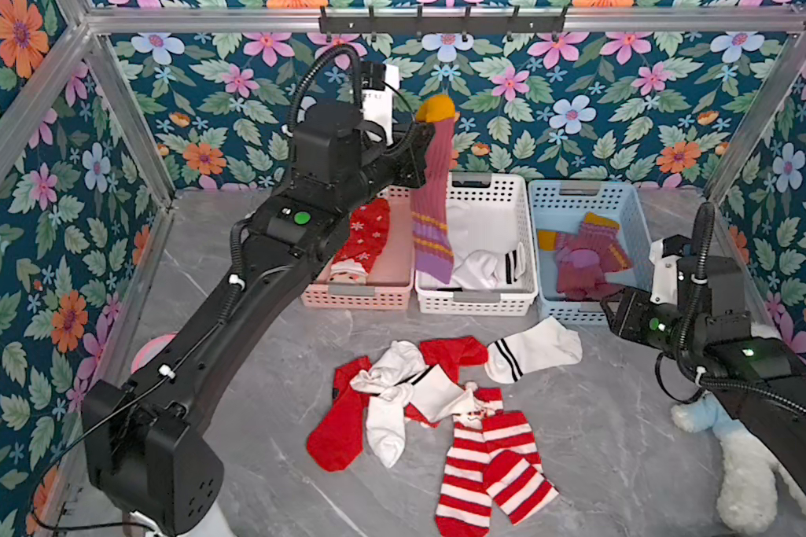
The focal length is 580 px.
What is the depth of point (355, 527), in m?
0.818
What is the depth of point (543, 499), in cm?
82.0
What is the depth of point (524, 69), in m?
1.042
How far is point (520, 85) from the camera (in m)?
1.072
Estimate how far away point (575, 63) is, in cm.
103.6
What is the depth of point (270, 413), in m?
0.929
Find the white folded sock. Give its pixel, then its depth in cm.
(549, 343), 99.1 cm
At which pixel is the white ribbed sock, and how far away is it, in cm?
(400, 380), 92.2 cm
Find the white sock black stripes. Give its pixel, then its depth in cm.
(514, 260), 107.7 cm
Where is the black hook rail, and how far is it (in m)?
(465, 23), 0.931 m
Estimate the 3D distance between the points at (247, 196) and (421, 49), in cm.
48.4
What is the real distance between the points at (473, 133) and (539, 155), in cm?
15.2
